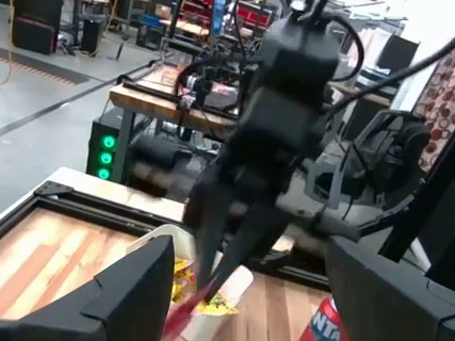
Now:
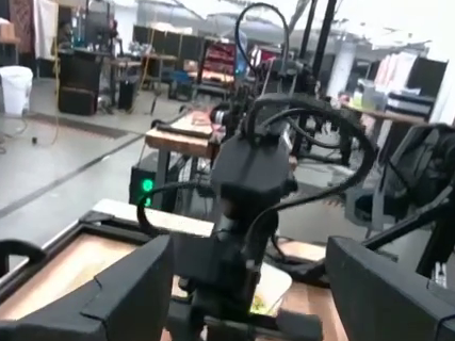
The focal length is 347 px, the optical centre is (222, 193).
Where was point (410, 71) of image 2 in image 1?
[383, 49]
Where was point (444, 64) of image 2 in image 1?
[416, 46]
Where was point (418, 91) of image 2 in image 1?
[387, 71]
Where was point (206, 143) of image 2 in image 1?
[174, 106]
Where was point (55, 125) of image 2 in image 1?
[8, 61]
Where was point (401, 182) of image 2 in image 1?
[361, 163]
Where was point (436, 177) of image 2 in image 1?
[394, 163]
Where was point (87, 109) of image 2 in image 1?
[46, 46]
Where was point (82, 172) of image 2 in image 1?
[37, 118]
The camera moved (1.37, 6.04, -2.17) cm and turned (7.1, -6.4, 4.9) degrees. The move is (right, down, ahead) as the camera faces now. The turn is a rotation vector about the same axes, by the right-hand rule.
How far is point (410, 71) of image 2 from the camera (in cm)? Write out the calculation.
Same point in image 1: (383, 49)
Lens distortion: small
With the camera's turn undone = (383, 49) rotated by (-7.1, 6.4, -4.9) degrees = (412, 76)
Parallax in y = 76 - 71 = 5 px, too small to triangulate
Estimated depth: about 381.2 cm
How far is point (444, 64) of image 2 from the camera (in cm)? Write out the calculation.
Same point in image 1: (416, 46)
Lens distortion: small
With the camera's turn undone = (416, 46) rotated by (-7.1, 6.4, -4.9) degrees = (447, 69)
Parallax in y = 69 - 64 = 5 px, too small to triangulate
Estimated depth: about 385.6 cm
